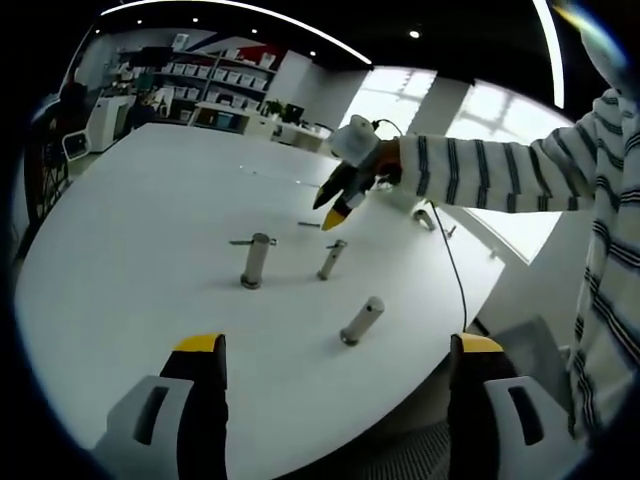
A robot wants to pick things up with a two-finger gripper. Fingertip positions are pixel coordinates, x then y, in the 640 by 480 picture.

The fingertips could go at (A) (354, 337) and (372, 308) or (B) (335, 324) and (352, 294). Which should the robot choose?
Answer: A

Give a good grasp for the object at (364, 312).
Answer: [[345, 302], [381, 340]]

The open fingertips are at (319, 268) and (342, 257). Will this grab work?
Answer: Yes

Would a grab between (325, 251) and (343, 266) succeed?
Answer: Yes

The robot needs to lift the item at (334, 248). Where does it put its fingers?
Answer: [[324, 249], [338, 271]]

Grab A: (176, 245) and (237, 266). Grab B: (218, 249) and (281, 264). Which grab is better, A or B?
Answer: B

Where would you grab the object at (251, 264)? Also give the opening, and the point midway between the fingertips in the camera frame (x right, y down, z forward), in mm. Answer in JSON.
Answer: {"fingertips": [[219, 269], [277, 252]], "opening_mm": 79, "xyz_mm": [-90, 19, 217]}

